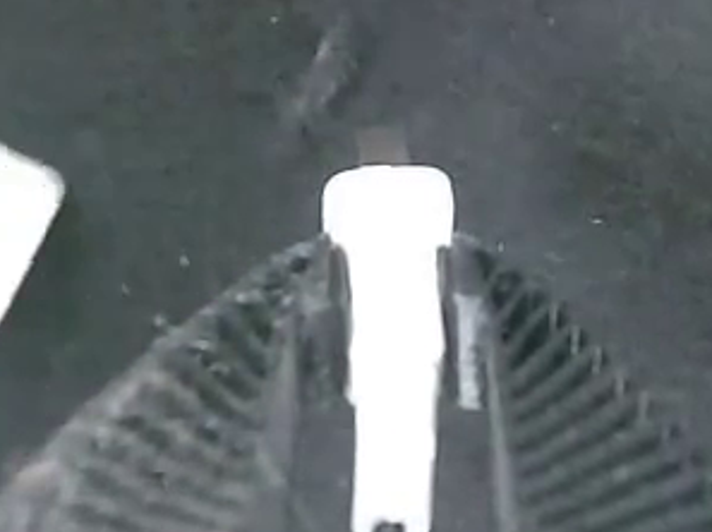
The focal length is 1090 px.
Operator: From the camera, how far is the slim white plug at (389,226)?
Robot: 0.13 m
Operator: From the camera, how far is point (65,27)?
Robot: 0.18 m
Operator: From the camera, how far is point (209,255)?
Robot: 0.18 m
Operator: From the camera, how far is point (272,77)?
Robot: 0.18 m
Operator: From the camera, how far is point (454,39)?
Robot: 0.17 m
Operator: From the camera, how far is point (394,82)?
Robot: 0.18 m
